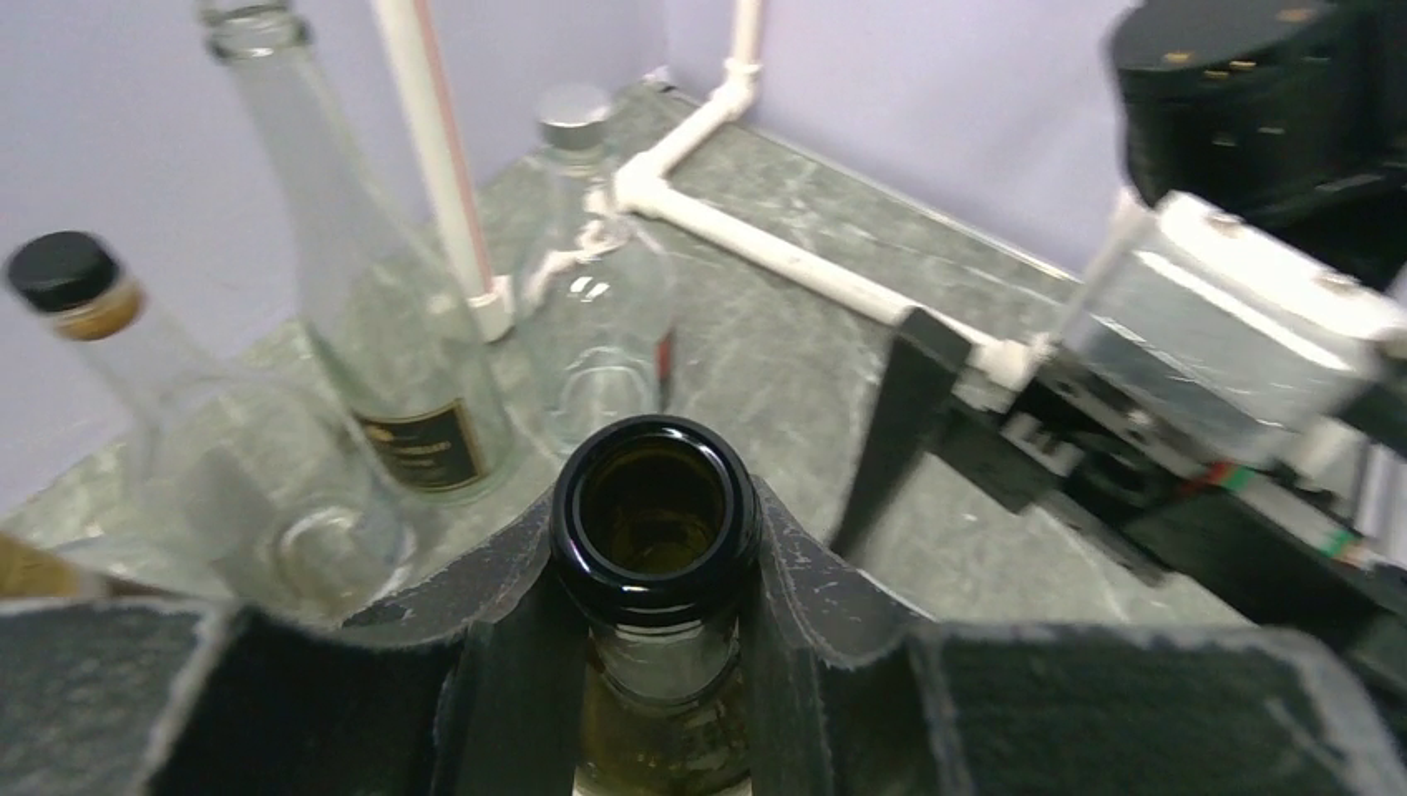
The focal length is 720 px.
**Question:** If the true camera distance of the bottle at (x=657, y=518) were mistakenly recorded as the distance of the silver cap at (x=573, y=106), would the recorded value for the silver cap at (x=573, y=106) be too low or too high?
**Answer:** too low

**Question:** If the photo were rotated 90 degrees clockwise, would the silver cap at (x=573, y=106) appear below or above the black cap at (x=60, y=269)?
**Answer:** below

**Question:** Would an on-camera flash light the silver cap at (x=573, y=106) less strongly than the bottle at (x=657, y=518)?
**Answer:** yes

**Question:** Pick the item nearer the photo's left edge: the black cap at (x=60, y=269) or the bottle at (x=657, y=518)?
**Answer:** the black cap

